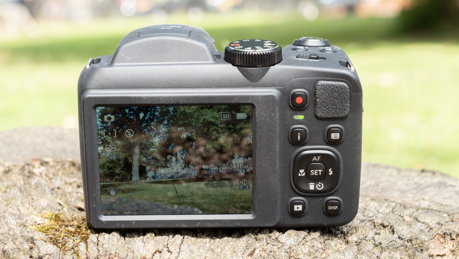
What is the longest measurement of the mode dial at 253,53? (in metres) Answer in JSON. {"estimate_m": 0.022}
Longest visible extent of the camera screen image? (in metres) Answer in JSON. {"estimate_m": 0.062}
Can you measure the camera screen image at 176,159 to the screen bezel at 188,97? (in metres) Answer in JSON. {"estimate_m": 0.027}
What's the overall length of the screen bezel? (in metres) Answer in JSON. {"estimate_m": 0.078}
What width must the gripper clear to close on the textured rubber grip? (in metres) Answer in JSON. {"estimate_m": 0.014}
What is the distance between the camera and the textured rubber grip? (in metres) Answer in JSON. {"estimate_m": 0.261}
